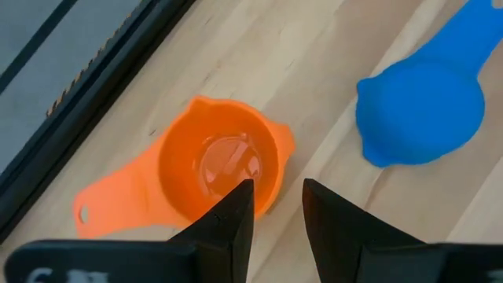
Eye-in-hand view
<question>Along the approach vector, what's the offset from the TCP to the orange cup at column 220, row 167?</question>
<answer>That'd be 2.0 inches.</answer>
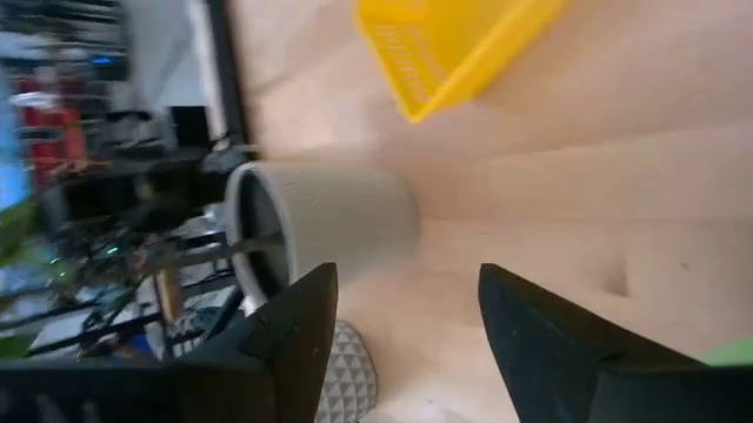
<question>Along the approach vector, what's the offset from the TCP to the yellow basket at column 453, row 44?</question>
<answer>That'd be 9.0 inches.</answer>
